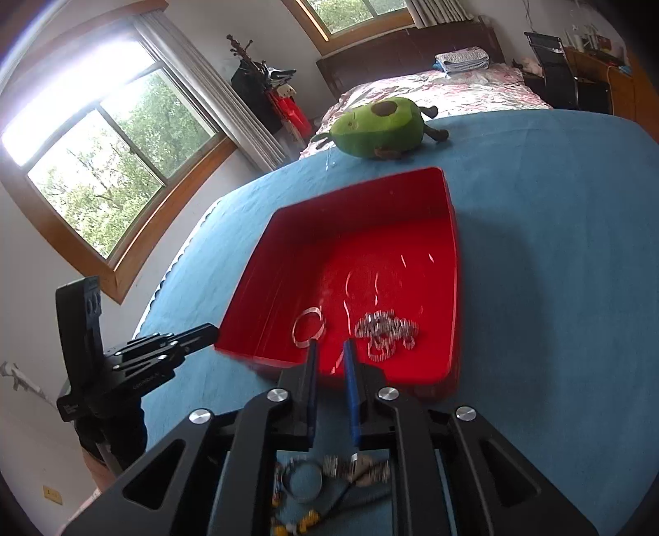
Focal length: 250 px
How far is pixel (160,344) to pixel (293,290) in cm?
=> I'd say 19.1 cm.
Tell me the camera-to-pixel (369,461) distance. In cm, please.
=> It's about 16.9 cm away.
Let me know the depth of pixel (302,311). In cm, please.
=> Around 31.8 cm.
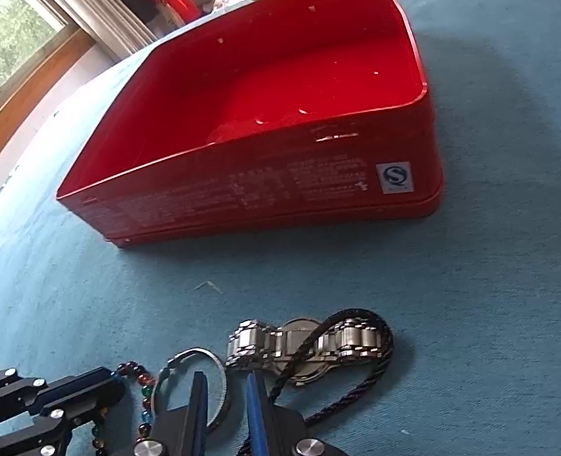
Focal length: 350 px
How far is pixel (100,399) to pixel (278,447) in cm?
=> I'd say 14.8 cm.
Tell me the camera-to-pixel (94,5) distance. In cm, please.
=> It's about 148.4 cm away.
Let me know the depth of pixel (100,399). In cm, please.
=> Around 16.7 cm.
